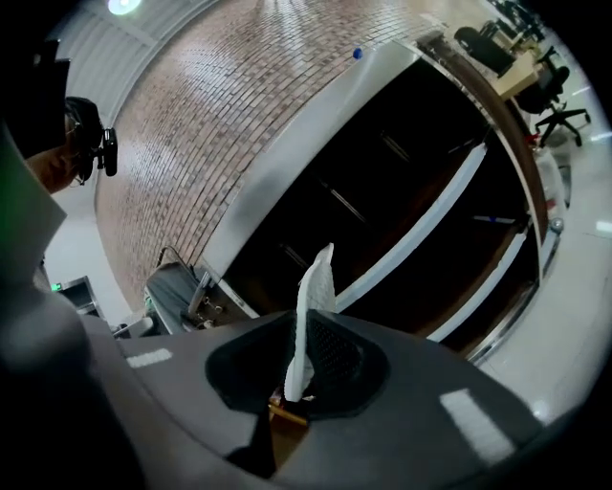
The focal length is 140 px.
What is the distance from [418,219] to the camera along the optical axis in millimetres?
249

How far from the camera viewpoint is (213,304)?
38.0 cm

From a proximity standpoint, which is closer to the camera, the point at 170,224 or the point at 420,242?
the point at 420,242

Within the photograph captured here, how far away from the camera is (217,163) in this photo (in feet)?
2.46

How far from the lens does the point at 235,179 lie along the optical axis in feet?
2.46

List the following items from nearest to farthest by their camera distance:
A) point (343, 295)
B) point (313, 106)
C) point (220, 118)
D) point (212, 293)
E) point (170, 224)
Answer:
point (313, 106)
point (343, 295)
point (212, 293)
point (220, 118)
point (170, 224)

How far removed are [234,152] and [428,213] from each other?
94.4 cm

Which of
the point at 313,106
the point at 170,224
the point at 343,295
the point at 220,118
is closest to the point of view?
the point at 313,106

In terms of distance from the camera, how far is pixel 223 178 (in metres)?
0.76

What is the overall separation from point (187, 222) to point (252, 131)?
74.6cm

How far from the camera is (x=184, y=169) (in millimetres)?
795

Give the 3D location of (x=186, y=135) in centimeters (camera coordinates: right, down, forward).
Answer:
(-87.8, -79.1, 74.7)

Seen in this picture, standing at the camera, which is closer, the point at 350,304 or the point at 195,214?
the point at 350,304

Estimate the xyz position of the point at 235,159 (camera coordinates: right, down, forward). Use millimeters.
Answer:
(-403, -479, 729)

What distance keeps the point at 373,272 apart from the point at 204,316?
52.6 centimetres

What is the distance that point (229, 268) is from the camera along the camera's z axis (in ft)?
1.07

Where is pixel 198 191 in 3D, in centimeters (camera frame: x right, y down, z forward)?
(-70.6, -33.0, 80.4)

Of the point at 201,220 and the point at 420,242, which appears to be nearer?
the point at 420,242

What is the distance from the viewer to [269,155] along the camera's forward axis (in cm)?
23.8

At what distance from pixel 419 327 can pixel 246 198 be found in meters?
0.57

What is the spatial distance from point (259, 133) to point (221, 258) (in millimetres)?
750

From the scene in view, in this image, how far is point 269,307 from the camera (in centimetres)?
35.5

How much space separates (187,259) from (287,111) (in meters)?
1.20
